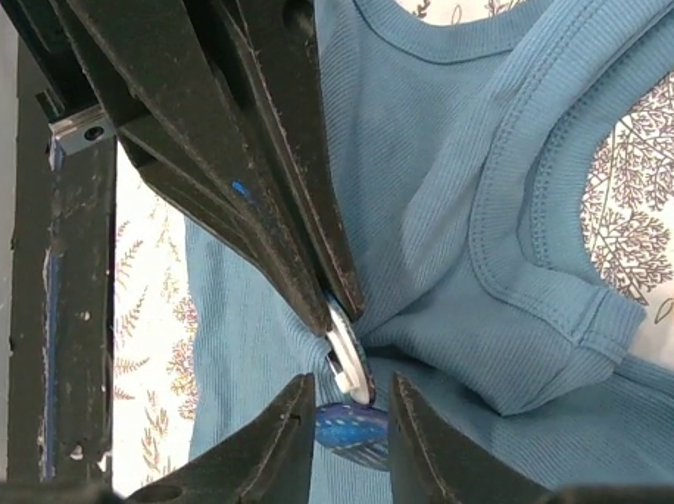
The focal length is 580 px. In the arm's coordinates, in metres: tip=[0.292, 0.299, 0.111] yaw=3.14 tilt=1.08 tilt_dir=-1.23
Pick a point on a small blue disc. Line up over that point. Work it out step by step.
Small blue disc: pixel (349, 431)
Where the gripper would land: (447, 384)
Error right in the image: about -0.016 m
Error up in the image: about -0.014 m
Image right, in the arm's axes = (cos(yaw), sin(yaw)) = (cos(3.14), sin(3.14)) = (-1.000, 0.002)
Image up, in the arm's axes = (-sin(yaw), cos(yaw)) = (-0.002, -1.000)
Move = error right * image right + error up * image up = -0.016 * (-1.000, 0.002) + (-0.014) * (-0.002, -1.000) = (0.016, 0.014) m
Target = tip + move = (0.292, 0.299) + (0.016, 0.014) = (0.308, 0.313) m
Distance to move = sqrt(0.016^2 + 0.014^2) = 0.021 m
Lined up before moving (within 0.02 m)? 0.021 >= 0.02, so no
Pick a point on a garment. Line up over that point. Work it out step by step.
Garment: pixel (467, 127)
Where the gripper would land: (447, 384)
Error right in the image: about 0.011 m
Error up in the image: about 0.089 m
Image right, in the arm's axes = (cos(yaw), sin(yaw)) = (cos(3.14), sin(3.14)) = (-1.000, 0.002)
Image up, in the arm's axes = (-sin(yaw), cos(yaw)) = (-0.002, -1.000)
Move = error right * image right + error up * image up = 0.011 * (-1.000, 0.002) + 0.089 * (-0.002, -1.000) = (-0.011, -0.089) m
Target = tip + move = (0.292, 0.299) + (-0.011, -0.089) = (0.281, 0.210) m
Distance to move = sqrt((-0.011)^2 + (-0.089)^2) = 0.090 m
Lined up before moving (within 0.02 m)? 0.090 >= 0.02, so no
